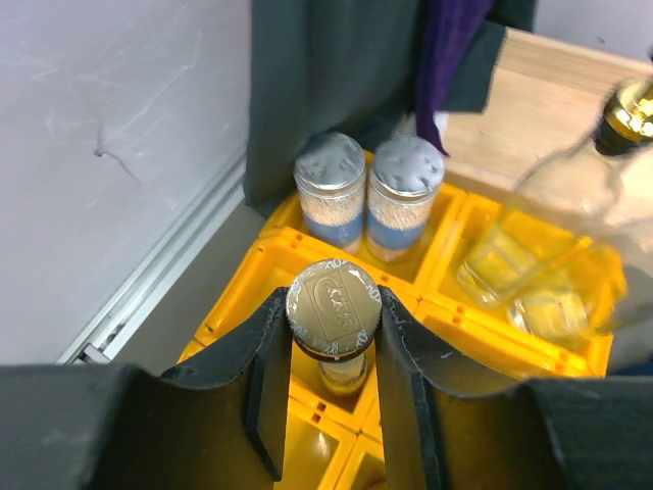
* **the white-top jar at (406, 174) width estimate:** 2.2 in
